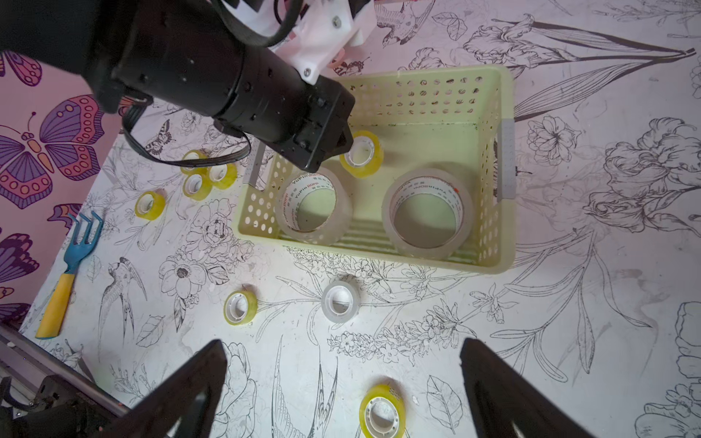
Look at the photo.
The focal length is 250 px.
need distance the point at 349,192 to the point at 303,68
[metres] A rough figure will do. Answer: 0.20 m
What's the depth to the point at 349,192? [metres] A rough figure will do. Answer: 0.36 m
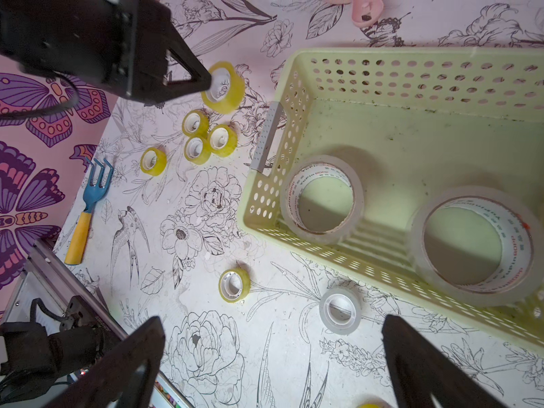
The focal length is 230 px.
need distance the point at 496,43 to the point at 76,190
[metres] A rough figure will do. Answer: 0.85 m
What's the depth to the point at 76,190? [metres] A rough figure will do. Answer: 0.60 m
